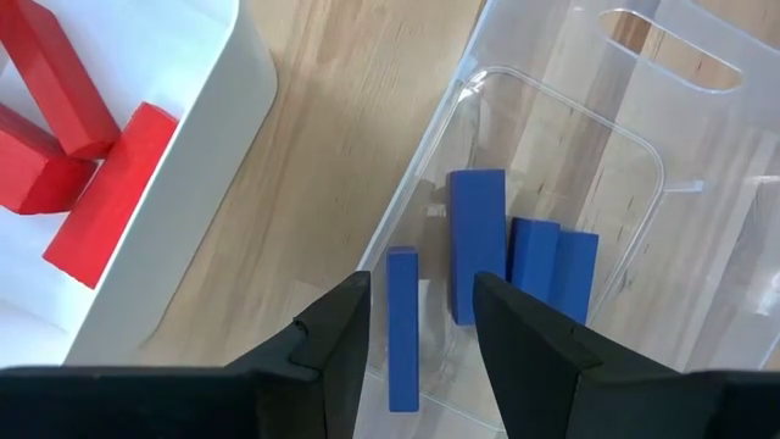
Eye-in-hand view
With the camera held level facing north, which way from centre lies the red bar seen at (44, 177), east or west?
west
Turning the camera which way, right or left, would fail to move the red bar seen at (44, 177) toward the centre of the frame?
right
